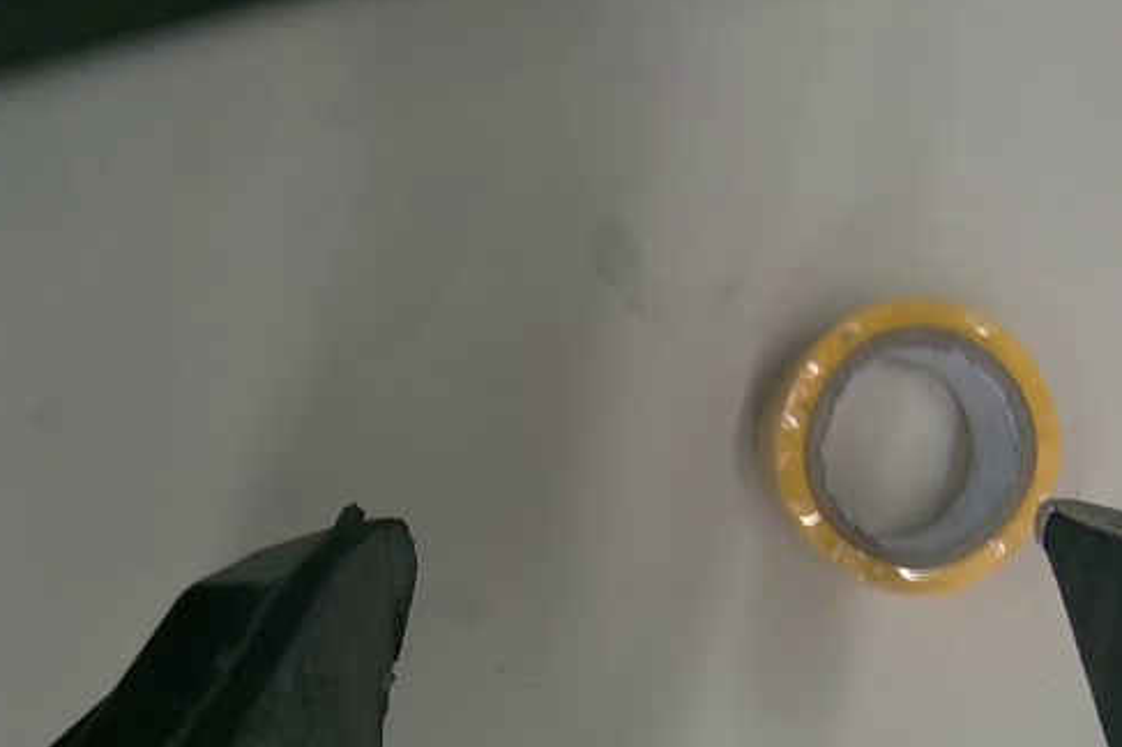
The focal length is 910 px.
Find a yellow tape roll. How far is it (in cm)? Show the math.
Location: (943, 328)
Opposite edges: (814, 547), (1018, 343)
Apparent size = sqrt((1018 - 814)^2 + (547 - 343)^2) = 288 px
Real size ≈ 4.5 cm
Depth = focal length * real size / apparent size = 910 * 4.5 / 288 = 14.2 cm
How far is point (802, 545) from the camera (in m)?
0.147
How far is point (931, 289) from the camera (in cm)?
15.0
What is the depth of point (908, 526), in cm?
14.8
